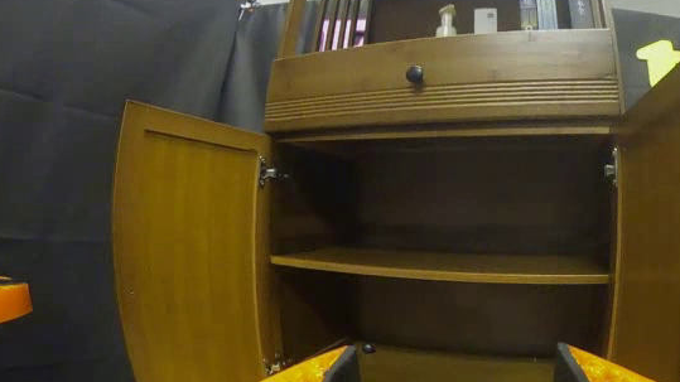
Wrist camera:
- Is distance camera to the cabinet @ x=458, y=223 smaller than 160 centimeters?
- Yep.
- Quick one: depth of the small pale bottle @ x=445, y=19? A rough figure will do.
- 77 centimeters.
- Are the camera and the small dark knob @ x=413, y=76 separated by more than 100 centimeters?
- Nope.
